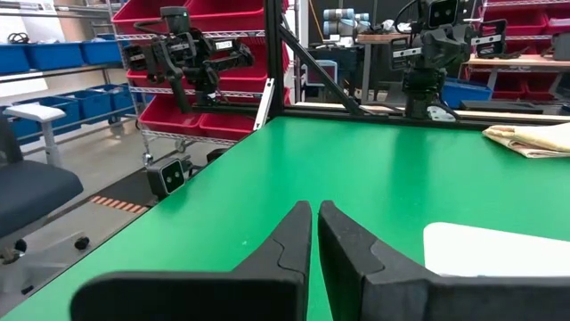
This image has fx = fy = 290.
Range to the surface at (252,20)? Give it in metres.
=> approximately 1.690 metres
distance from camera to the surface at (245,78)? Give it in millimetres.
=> approximately 1832 millimetres
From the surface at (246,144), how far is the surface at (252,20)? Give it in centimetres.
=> approximately 133.9 centimetres
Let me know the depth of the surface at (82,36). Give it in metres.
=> approximately 2.951 metres
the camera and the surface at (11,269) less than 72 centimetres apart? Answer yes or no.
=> no
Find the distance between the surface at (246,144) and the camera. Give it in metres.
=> approximately 0.622 metres
